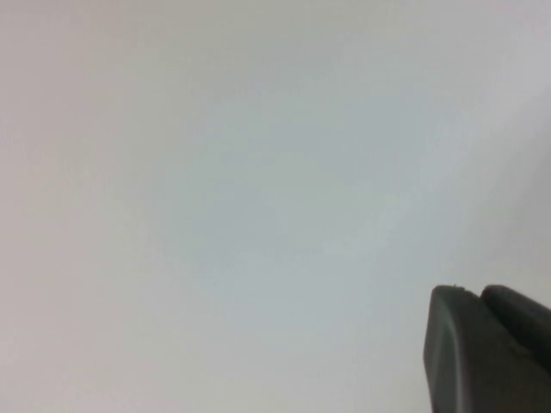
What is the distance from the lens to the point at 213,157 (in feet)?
2.113

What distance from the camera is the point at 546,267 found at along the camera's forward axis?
71.6 centimetres

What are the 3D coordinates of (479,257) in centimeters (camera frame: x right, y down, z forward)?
(28.1, 5.9, 70.7)

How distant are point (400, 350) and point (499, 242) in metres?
0.198

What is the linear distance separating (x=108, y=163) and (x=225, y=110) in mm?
156

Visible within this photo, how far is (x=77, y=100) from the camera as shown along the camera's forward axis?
2.030 ft

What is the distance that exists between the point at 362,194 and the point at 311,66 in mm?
173

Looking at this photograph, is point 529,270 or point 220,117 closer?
point 220,117

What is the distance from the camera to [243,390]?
705 millimetres

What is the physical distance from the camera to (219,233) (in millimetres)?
665

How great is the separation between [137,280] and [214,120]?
226mm

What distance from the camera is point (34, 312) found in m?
0.662

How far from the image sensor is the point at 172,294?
26.53 inches

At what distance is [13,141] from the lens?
2.036ft

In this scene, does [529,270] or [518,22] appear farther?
[529,270]

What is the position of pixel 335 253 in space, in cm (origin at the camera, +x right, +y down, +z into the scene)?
(8.4, 5.2, 68.6)

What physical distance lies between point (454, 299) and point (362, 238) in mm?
589

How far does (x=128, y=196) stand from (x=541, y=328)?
23.61 inches

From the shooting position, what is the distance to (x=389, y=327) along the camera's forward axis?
0.711 m

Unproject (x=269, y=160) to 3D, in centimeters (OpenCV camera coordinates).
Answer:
(-0.4, -6.8, 65.2)
